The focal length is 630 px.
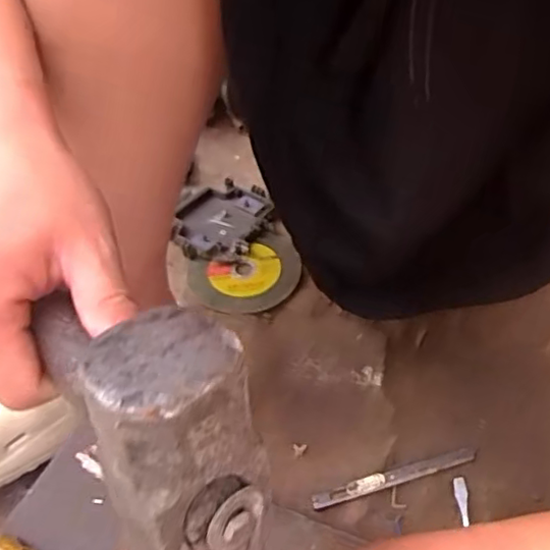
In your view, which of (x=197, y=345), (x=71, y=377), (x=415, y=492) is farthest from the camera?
(x=415, y=492)

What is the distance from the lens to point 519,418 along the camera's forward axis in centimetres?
46.5

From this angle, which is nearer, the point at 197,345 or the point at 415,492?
the point at 197,345

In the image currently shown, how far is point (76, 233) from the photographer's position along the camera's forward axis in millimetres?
265

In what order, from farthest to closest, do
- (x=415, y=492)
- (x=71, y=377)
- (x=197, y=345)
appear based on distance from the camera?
(x=415, y=492) → (x=71, y=377) → (x=197, y=345)

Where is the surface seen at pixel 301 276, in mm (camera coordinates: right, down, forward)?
(28, 3, 593)

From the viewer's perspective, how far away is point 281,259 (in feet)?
1.988

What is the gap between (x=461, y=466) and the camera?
44.3 cm

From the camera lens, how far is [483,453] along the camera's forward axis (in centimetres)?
44.8

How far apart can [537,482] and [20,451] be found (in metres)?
0.361

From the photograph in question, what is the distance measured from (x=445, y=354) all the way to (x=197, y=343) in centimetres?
38.1

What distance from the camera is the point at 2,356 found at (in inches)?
9.99

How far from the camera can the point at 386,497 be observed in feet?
1.446

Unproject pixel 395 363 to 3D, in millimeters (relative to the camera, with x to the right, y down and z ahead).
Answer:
(104, 76, 521)

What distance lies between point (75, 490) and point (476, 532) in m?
0.269

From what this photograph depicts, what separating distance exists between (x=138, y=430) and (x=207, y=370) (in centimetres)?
2.3

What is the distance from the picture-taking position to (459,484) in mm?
416

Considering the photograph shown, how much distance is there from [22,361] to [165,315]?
0.295ft

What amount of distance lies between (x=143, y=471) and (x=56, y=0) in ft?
0.720

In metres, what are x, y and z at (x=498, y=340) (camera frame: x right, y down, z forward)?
(0.194, 0.057, 0.518)

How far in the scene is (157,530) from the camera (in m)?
0.184
